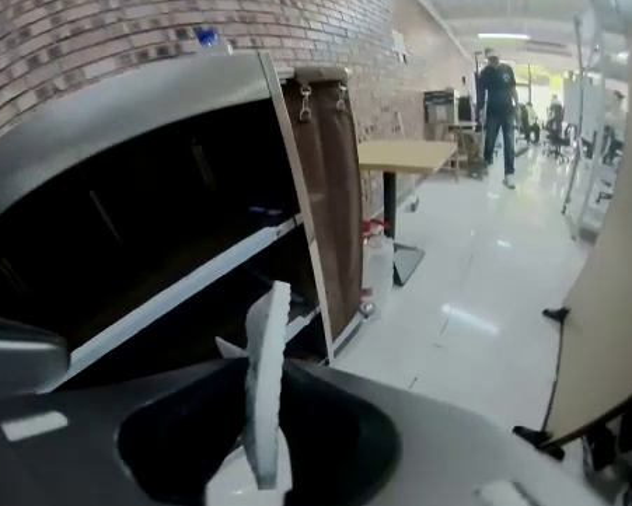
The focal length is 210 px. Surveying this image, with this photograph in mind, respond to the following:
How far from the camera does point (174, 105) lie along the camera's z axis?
195mm

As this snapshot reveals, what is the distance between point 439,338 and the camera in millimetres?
1073

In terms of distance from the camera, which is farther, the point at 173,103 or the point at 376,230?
the point at 376,230

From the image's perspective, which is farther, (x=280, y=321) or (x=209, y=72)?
(x=209, y=72)

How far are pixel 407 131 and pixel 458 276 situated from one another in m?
1.394

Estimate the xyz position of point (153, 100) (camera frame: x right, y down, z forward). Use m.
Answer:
(-0.184, -0.189, 0.173)

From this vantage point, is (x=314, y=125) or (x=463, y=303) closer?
(x=314, y=125)

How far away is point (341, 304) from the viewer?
71.8 centimetres

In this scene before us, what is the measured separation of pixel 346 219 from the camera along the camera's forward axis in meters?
0.589

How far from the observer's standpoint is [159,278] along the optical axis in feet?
1.035

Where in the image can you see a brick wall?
(102, 27)

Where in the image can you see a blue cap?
(206, 38)

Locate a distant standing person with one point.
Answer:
(498, 89)

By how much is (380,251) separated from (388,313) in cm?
45.7

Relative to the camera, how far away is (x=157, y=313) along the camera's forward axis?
0.890ft

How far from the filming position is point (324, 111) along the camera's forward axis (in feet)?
1.342

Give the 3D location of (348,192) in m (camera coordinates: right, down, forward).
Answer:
(0.088, -0.159, 0.560)

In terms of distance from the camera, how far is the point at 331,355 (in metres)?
0.722

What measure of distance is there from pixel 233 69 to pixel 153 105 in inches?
5.15

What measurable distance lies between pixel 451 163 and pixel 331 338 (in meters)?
3.536
